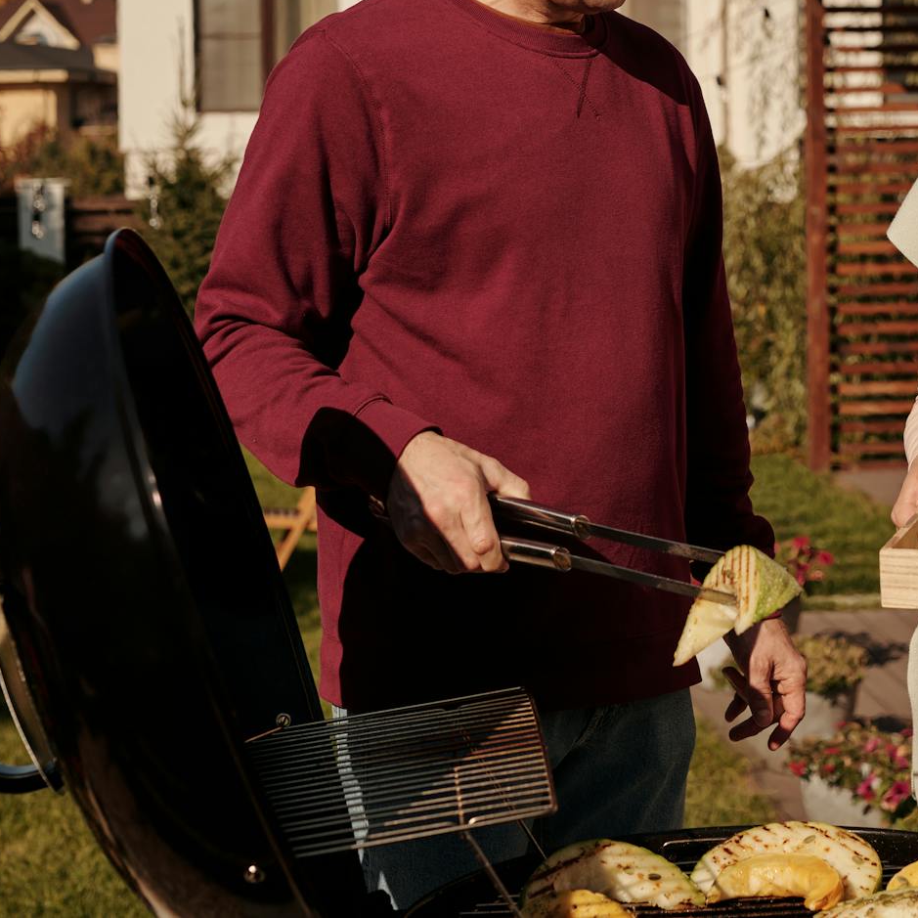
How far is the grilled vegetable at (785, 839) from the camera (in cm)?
190.4
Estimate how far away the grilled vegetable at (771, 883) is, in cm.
184.3
